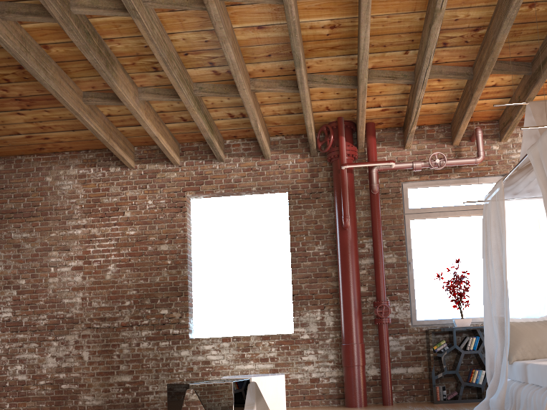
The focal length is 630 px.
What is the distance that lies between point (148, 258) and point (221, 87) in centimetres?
250

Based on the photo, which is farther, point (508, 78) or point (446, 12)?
point (508, 78)

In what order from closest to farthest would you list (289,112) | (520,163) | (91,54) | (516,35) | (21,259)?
(520,163) < (91,54) < (516,35) < (289,112) < (21,259)

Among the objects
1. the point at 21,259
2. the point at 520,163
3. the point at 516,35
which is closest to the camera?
the point at 520,163

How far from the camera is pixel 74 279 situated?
26.4ft

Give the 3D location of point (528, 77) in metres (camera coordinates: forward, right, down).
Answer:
(6.56, 2.63, -1.31)

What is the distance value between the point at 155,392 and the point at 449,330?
360 cm

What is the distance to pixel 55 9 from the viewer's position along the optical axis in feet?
16.2

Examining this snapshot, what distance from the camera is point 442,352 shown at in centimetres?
703

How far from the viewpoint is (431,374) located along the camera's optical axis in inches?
275

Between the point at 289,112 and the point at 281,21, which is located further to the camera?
the point at 289,112

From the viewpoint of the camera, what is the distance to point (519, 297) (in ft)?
20.1

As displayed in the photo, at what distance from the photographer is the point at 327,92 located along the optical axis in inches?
275

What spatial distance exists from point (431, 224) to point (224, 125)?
281 cm

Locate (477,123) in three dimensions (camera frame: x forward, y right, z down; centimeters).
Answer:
(786, 252, -101)

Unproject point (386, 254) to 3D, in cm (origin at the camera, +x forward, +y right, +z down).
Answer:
(764, 137, 61)

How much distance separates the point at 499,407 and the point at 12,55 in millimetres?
5147

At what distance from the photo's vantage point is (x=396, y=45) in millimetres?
6059

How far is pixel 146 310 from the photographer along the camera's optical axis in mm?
7847

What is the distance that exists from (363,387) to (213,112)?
11.8ft

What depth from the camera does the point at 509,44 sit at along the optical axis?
6082mm

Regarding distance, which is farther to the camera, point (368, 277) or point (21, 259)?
point (21, 259)

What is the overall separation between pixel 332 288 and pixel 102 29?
3.87 metres
